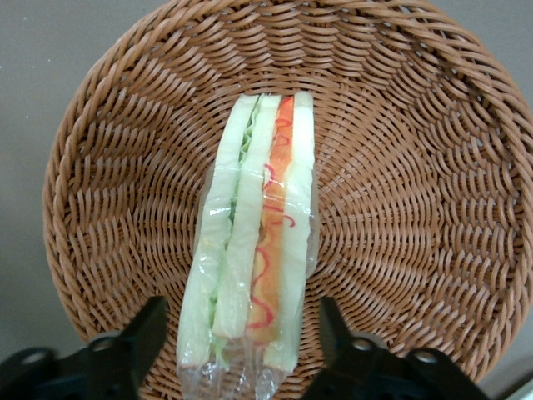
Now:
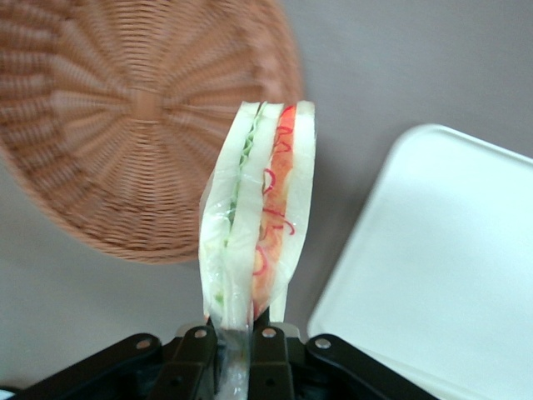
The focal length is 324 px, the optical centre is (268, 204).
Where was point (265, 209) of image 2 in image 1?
moved
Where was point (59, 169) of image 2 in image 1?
[115, 258]
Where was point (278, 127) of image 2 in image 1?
moved
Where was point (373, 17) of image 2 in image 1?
out of view
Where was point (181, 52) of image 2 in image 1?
[358, 188]
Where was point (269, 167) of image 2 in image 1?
moved
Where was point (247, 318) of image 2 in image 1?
moved
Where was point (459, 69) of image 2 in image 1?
out of view
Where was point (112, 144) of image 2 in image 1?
hidden
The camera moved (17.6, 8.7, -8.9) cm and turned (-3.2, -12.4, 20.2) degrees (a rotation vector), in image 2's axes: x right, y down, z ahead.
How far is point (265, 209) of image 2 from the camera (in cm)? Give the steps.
Match in image 1: it moved, so can't triangulate
Depth by eye: about 14.8 cm
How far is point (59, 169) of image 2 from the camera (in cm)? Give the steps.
Match in image 1: (115, 258)
Lens distortion: small
With the camera's turn undone = (115, 258) rotated by (3.2, 12.4, -20.2) degrees = (216, 271)
Shift in x = 216 - 59 = 157 px
Pixels from centre = 216 - 268 = -52 px
Depth = (focal length * move right - pixels from centre * move ahead) / shift = (324 * 17.6 - (-52) * (-8.9)) / 157 = (5702.4 - 462.8) / 157 = 5239.6 / 157 = 33.4 cm
